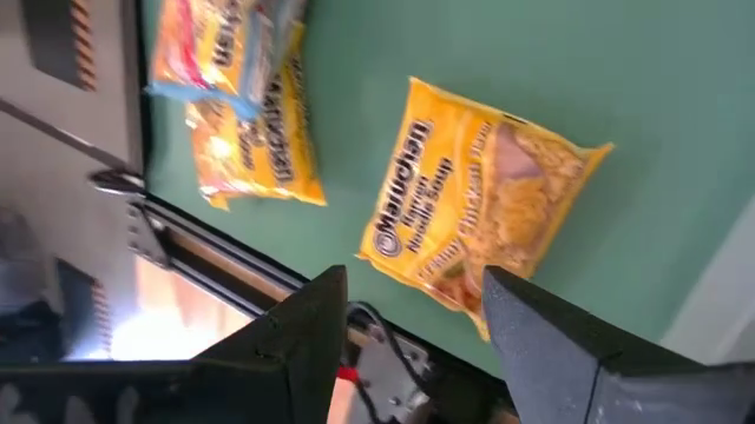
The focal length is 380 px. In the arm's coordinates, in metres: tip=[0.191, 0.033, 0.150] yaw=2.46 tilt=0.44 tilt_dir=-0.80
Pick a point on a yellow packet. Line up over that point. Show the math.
Yellow packet: at (477, 206)
Going straight down, the gripper lands at: (495, 187)
Gap right in the image ≈ -0.011 m
Gap up in the image ≈ -0.012 m
Image right, in the arm's axes = (cos(yaw), sin(yaw)) = (cos(2.46), sin(2.46)) = (-0.777, 0.630)
Image up, in the arm's axes = (-sin(yaw), cos(yaw)) = (-0.630, -0.777)
Move = gap right × image right + gap up × image up = -0.011 × (-0.777, 0.630) + (-0.012) × (-0.630, -0.777) = (0.016, 0.002) m
Goal = tip + move = (0.191, 0.033) + (0.016, 0.002) = (0.207, 0.035) m
Length of the move = √(0.016² + 0.002²) = 0.016 m
Lined up already (within 0.02 m)? 0.016 < 0.02, so yes
